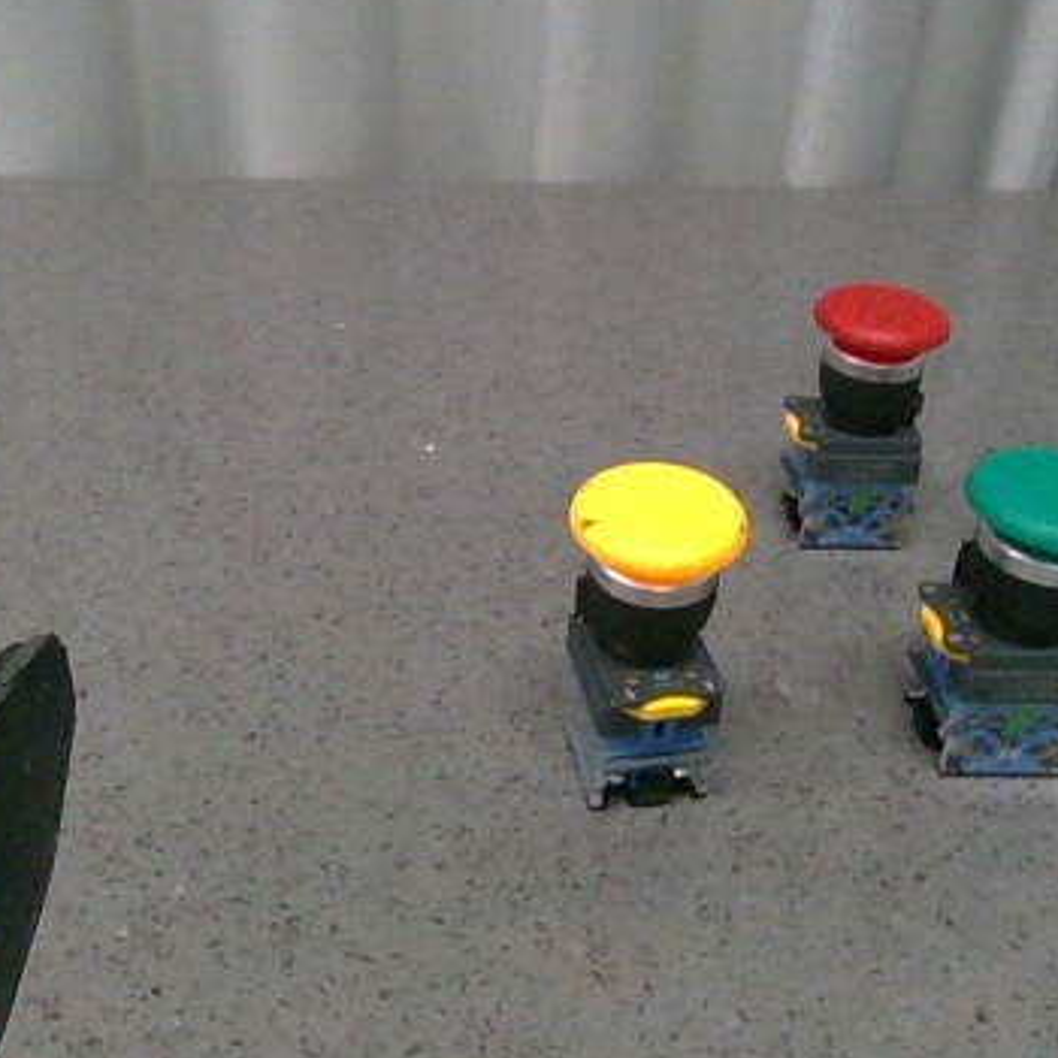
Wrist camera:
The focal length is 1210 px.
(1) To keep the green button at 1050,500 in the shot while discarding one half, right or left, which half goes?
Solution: left
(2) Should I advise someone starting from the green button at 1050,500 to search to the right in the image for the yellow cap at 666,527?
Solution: no
